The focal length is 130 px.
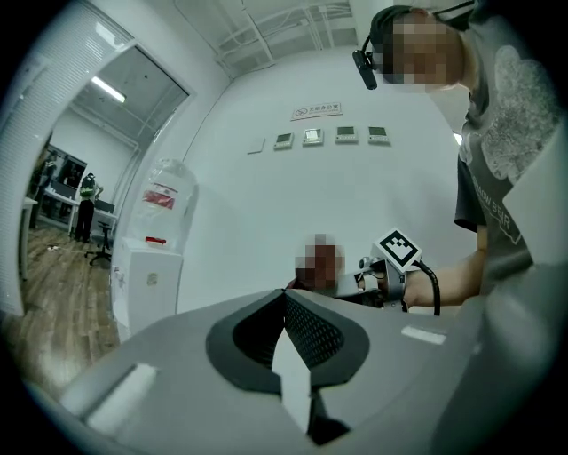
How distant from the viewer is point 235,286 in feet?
1.509

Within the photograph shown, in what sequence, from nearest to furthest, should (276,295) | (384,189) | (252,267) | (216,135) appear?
(276,295) → (384,189) → (252,267) → (216,135)

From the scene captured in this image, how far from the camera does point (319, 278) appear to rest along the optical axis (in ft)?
0.568

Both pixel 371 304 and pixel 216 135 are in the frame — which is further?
pixel 216 135

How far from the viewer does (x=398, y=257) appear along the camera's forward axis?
0.518 feet

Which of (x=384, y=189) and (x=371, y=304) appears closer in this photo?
(x=371, y=304)

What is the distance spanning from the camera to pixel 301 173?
46.2 cm

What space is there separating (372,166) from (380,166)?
27mm

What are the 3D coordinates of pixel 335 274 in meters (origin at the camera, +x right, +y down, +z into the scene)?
(0.068, 0.065, 0.169)

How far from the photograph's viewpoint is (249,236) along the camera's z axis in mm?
483

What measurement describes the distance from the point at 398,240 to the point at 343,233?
190 millimetres

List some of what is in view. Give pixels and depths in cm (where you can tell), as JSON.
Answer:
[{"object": "bottle", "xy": [165, 201], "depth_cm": 50.0}, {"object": "dispenser", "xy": [146, 280]}]

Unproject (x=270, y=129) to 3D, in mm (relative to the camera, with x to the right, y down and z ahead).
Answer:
(-73, -492, 591)

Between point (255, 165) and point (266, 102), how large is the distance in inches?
21.92

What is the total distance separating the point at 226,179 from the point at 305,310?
0.673 m

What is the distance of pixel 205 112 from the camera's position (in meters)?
1.008

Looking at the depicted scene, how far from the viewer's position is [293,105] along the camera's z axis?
58.7 cm

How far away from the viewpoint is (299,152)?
1.600ft
